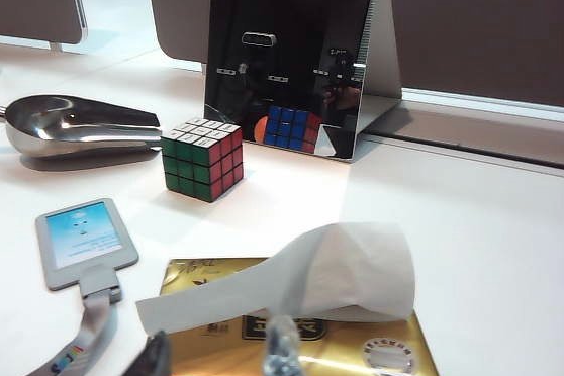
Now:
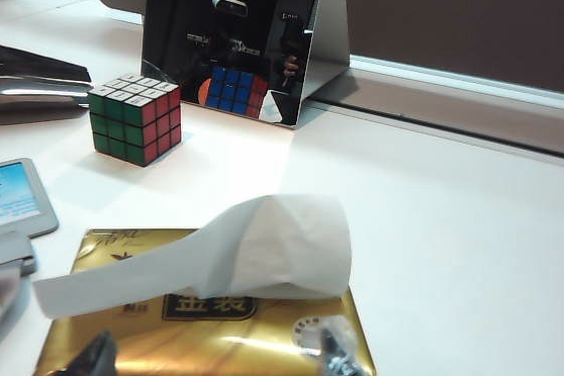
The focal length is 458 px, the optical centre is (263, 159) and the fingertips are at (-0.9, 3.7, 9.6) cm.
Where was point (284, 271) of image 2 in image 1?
[352, 294]
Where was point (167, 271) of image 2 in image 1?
[244, 294]
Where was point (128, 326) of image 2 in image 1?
[213, 344]
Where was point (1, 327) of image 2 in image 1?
[94, 351]
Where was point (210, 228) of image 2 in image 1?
[282, 255]
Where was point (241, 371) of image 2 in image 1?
out of view
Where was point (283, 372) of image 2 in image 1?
out of view
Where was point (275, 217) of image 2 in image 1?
[341, 244]
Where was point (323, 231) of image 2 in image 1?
[388, 257]
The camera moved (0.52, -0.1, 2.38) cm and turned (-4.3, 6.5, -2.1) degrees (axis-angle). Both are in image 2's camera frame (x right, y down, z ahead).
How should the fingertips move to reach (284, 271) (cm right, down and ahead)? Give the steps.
In image 1: (352, 294)
Lens distortion: small, but the point shifts too little to triangulate reliably
Depth by eye ≈ 19.8 cm
Right of the camera = (x - centre x) * depth / focal length = (284 - 263) * 19.8 / 458 = 0.9 cm
Down from the camera = (y - centre y) * depth / focal length = (271 - 159) * 19.8 / 458 = 4.8 cm
Offset = (right, down, depth) - fingertips = (0.9, 4.8, 19.8) - (-0.9, 3.7, 9.6) = (1.8, 1.1, 10.2) cm
Would closing now pinch that exact spot? no
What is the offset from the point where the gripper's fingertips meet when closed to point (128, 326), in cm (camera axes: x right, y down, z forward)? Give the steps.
In image 1: (213, 344)
Lens distortion: small
Without the rotation = (213, 344) rotated by (4.3, -6.5, 2.1) degrees = (155, 305)
Shift in x = 155 - 128 = 27 px
Pixels from centre = 155 - 263 = -108 px
Depth = (focal length * move right - pixels from centre * move ahead) / shift = (458 * 0.52 - (-108) * 2.38) / 27 = (238.16 - (-257.04)) / 27 = 495.2 / 27 = 18.3 cm
Right of the camera = (x - centre x) * depth / focal length = (128 - 263) * 18.3 / 458 = -5.4 cm
Down from the camera = (y - centre y) * depth / focal length = (326 - 159) * 18.3 / 458 = 6.7 cm
Offset = (right, down, depth) - fingertips = (-5.4, 6.7, 18.3) - (-0.9, 3.7, 9.6) = (-4.5, 3.0, 8.7) cm
Would closing now pinch that exact spot? no
